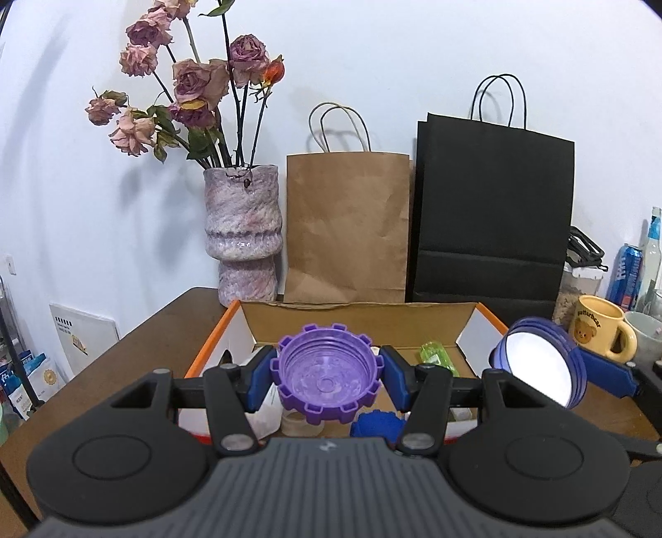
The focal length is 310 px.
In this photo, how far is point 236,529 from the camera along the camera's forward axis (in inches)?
1.38

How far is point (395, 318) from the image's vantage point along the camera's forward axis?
1.318 ft

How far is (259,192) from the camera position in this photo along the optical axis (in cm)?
45.4

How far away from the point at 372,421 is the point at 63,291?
108.4cm

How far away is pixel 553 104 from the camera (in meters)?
0.405

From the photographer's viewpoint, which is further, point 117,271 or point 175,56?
point 117,271

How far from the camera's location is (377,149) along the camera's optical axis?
0.503 meters

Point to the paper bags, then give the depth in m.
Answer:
[348, 228], 0.488 m

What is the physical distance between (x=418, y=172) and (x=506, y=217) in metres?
0.156

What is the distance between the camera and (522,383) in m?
0.083

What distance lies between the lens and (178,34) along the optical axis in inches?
18.05

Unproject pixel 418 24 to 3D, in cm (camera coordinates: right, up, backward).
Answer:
(16.3, 45.9, -40.5)

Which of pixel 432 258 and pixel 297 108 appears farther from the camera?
pixel 297 108

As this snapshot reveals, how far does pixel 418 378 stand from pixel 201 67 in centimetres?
40.5

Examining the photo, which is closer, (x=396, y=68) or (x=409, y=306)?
(x=409, y=306)

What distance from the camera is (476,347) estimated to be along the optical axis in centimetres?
36.7

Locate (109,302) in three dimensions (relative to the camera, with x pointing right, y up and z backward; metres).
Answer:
(-0.640, -0.076, -0.732)

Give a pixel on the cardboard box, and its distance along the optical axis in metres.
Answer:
(476, 327), 0.381 metres

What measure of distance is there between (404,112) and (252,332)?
43.6cm

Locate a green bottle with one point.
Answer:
(435, 356)

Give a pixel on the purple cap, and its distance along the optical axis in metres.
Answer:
[327,383], 0.141 metres
